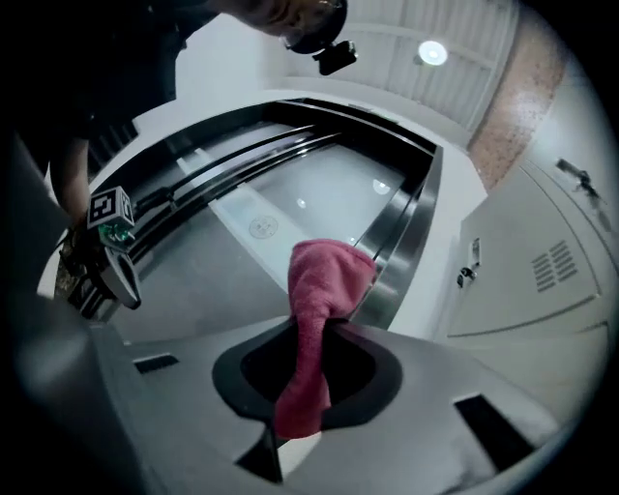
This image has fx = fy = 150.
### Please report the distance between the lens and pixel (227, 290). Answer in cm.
45.6 centimetres

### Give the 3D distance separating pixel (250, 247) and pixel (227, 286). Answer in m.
0.167 metres

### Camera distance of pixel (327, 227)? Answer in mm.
598 millimetres

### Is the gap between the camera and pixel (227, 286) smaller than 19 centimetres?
no

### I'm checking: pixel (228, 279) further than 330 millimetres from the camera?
yes

